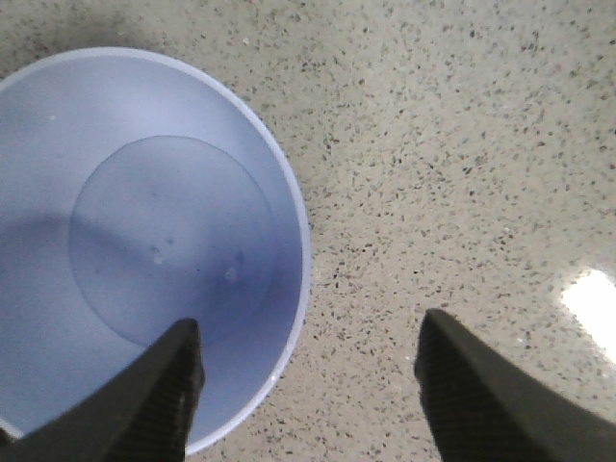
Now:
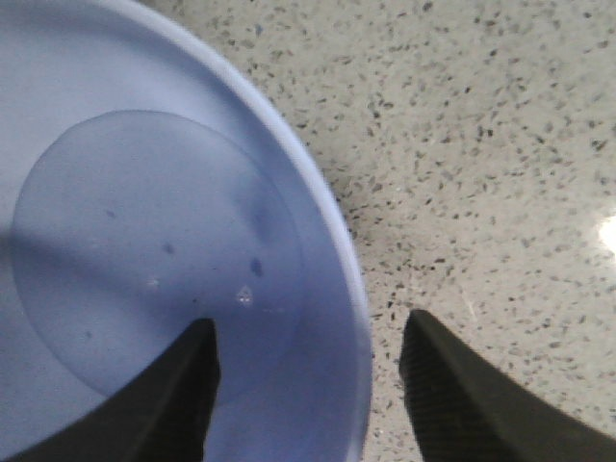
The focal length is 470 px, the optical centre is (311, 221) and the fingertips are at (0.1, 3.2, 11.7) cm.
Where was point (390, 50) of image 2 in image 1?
[337, 107]
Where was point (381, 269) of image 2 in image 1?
[329, 251]
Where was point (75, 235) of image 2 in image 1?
[118, 219]
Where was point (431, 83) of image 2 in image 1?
[363, 128]
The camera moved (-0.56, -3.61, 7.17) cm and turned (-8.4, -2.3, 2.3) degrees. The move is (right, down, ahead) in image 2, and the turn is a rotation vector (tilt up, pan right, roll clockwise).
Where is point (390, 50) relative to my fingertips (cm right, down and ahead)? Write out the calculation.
Same point in image 1: (337, 107)
Lens distortion: small
Without the rotation = (337, 107) rotated by (8.4, 2.3, -2.3) degrees = (351, 29)
Disparity in x = 351 − 390 = -39 px
Pixels from centre = 351 − 311 = 40 px
Depth = (focal length × move right − pixels from centre × move ahead) ÷ disparity = (470 × (-0.56) − 40 × 7.17) ÷ (-39) = (-263.2 − 286.8) ÷ (-39) = -550 ÷ (-39) = 14.1 cm
Right of the camera = (x − centre x) × depth ÷ focal length = (390 − 311) × 14.1 ÷ 470 = 2.4 cm
Down from the camera = (y − centre y) × depth ÷ focal length = (50 − 221) × 14.1 ÷ 470 = -5.1 cm
Offset = (right, down, depth) − fingertips = (2.4, -5.1, 14.1) − (0.1, 3.2, 11.7) = (2.3, -8.3, 2.4) cm
Between the fingers? no
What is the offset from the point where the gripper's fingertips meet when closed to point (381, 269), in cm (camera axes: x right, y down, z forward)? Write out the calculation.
Same point in image 1: (329, 251)
Lens distortion: small
Without the rotation = (329, 251) rotated by (8.4, 2.3, -2.3) degrees = (348, 181)
Disparity in y = 181 − 269 = -88 px
Pixels from centre = 181 − 221 = -40 px
Depth = (focal length × move down − pixels from centre × move ahead) ÷ disparity = (470 × (-3.61) − (-40) × 7.17) ÷ (-88) = (-1696.7 − (-286.8)) ÷ (-88) = -1409.9 ÷ (-88) = 16.0 cm
Right of the camera = (x − centre x) × depth ÷ focal length = (381 − 311) × 16.0 ÷ 470 = 2.4 cm
Down from the camera = (y − centre y) × depth ÷ focal length = (269 − 221) × 16.0 ÷ 470 = 1.6 cm
Offset = (right, down, depth) − fingertips = (2.4, 1.6, 16.0) − (0.1, 3.2, 11.7) = (2.3, -1.6, 4.3) cm
Between the fingers? no
